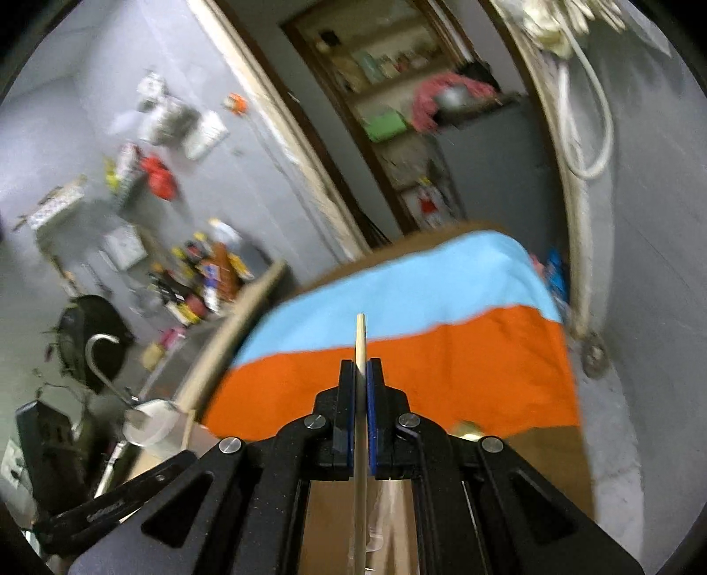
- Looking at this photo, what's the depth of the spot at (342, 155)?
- ~1726 millimeters
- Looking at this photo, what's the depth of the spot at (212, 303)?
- ~840 millimeters
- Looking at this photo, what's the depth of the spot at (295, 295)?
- ~569 millimeters
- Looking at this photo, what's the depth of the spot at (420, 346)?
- ~307 millimeters
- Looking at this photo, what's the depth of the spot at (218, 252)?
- ~773 millimeters
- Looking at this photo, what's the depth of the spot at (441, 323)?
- ~314 millimeters
